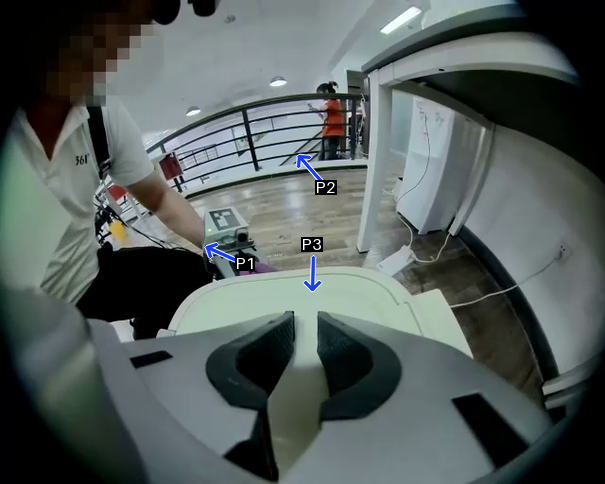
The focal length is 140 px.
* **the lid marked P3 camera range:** 139 mm
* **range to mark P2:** 1911 mm
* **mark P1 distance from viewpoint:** 240 mm
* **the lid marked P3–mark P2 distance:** 2218 mm
